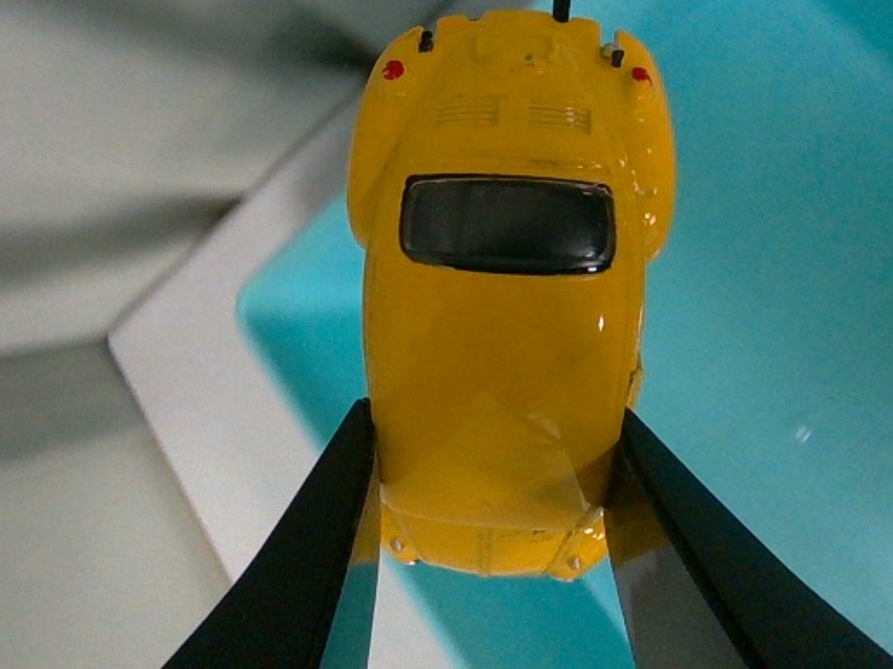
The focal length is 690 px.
what length is the yellow beetle toy at pixel (503,307)
Use m. Answer in JSON.
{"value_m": 0.079}
Looking at the yellow beetle toy at pixel (503,307), how wide is it, in m? Answer in JSON.
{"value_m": 0.036}
Say the depth of the turquoise bin at pixel (798,236). Use m. Answer in JSON.
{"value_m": 0.263}
